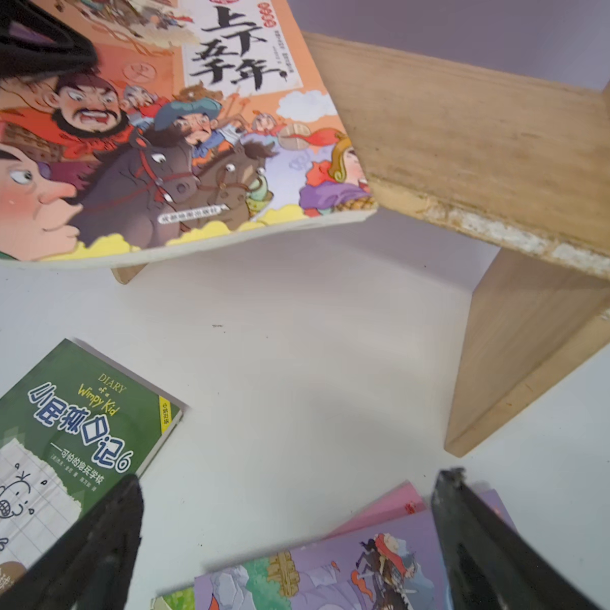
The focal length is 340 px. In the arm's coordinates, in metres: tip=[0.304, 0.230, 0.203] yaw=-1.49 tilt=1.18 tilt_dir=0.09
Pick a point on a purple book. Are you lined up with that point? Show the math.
Purple book: at (375, 568)
Where the gripper would land if lowered straight down: (287, 567)
Offset right in the image ~ 0.062 m
Offset up in the image ~ 0.000 m
Image right, in the arm's axes = (cos(yaw), sin(yaw)) = (cos(-1.49), sin(-1.49)) = (0.081, -0.997)
Image up, in the arm's axes = (-sin(yaw), cos(yaw)) = (0.997, 0.081)
Move = offset right * image right + offset up * image up = 0.062 * (0.081, -0.997) + 0.000 * (0.997, 0.081) = (0.005, -0.062) m
Target = tip + move = (0.304, 0.230) + (0.005, -0.062) = (0.309, 0.168) m
Length of the move = sqrt(0.005**2 + (-0.062)**2) = 0.062 m
Lined up (within 0.02 m)? 0.062 >= 0.02, so no
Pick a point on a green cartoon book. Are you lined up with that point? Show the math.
Green cartoon book: at (77, 428)
Where the gripper would land if lowered straight down: (287, 567)
Offset right in the image ~ -0.178 m
Offset up in the image ~ 0.086 m
Image right, in the arm's axes = (cos(yaw), sin(yaw)) = (cos(-1.49), sin(-1.49)) = (0.081, -0.997)
Image up, in the arm's axes = (-sin(yaw), cos(yaw)) = (0.997, 0.081)
Move = offset right * image right + offset up * image up = -0.178 * (0.081, -0.997) + 0.086 * (0.997, 0.081) = (0.071, 0.184) m
Target = tip + move = (0.304, 0.230) + (0.071, 0.184) = (0.375, 0.414) m
Length of the move = sqrt(0.071**2 + 0.184**2) = 0.197 m
Lined up (within 0.02 m)? 0.197 >= 0.02, so no
